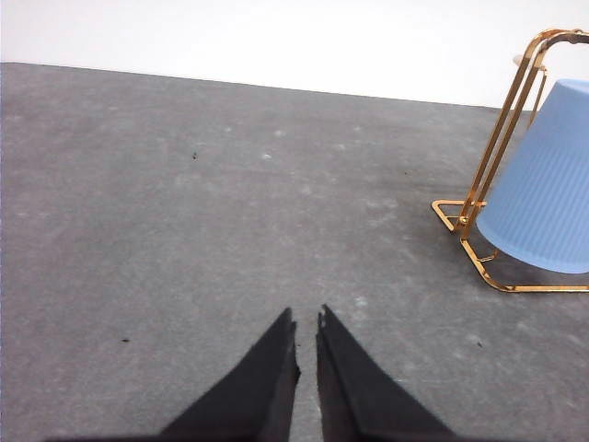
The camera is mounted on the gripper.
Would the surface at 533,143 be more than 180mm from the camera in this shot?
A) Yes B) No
A
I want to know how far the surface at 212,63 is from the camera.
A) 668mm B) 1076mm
A
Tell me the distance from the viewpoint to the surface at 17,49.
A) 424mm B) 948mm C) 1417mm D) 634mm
D
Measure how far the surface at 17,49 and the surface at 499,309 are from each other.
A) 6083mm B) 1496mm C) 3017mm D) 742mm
D
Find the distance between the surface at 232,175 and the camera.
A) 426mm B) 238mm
A
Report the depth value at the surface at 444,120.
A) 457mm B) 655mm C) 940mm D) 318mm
B
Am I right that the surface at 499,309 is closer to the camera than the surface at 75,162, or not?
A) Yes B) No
A
